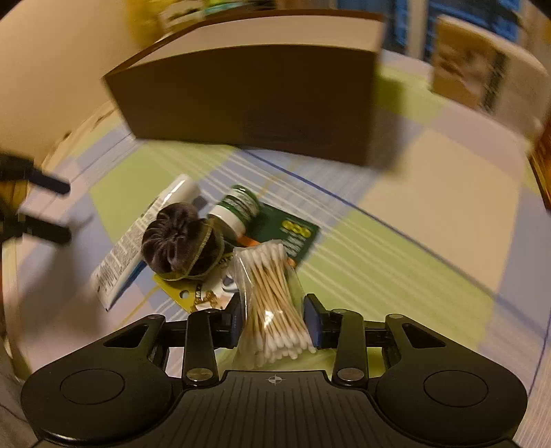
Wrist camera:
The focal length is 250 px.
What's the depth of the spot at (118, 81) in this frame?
24 centimeters
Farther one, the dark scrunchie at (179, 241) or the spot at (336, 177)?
The spot at (336, 177)
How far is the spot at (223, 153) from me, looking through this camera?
27 centimeters
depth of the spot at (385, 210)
20 centimeters
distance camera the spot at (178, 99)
24 centimeters
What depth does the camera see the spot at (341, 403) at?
5 centimeters
